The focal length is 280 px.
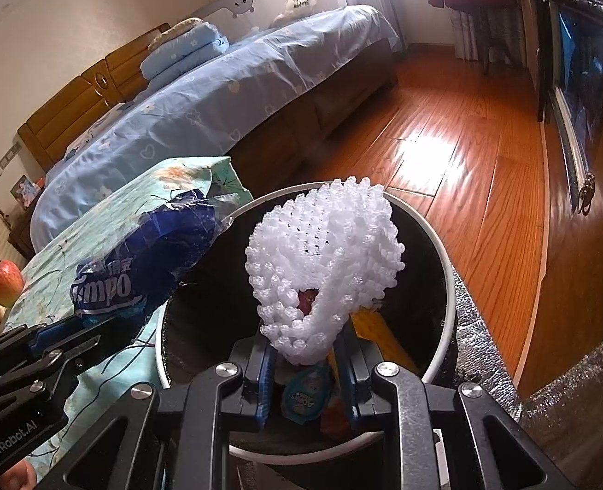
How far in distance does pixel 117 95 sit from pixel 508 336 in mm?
2984

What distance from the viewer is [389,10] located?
1.398 metres

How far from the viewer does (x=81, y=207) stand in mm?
494

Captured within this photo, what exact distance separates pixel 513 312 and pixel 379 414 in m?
0.639

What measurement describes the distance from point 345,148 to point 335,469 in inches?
44.88

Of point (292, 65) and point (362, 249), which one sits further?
point (292, 65)

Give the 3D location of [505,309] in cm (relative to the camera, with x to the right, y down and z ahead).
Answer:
(46.3, 14.7, 51.2)

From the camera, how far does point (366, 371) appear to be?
0.254 ft

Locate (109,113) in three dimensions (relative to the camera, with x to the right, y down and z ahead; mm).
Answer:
(-1554, -1058, 1723)

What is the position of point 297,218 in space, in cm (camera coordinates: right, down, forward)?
(-0.1, -1.1, 11.3)

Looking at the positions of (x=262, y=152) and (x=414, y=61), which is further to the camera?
(x=414, y=61)

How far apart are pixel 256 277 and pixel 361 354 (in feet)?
0.152

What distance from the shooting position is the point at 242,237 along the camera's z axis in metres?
0.246

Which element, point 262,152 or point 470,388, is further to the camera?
point 262,152

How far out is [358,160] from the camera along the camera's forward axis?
1.036 meters

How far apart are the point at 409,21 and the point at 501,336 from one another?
2324 millimetres

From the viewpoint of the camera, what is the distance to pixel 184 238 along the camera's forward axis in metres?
0.141

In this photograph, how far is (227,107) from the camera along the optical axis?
0.704 meters

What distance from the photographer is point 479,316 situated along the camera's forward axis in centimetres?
33.0

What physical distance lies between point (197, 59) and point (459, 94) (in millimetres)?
1509

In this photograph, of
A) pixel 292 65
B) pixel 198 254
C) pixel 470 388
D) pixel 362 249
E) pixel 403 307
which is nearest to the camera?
pixel 470 388

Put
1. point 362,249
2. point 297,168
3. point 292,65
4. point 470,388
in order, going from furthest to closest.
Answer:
point 297,168 > point 292,65 > point 362,249 > point 470,388

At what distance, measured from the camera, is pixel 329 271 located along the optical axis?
94mm
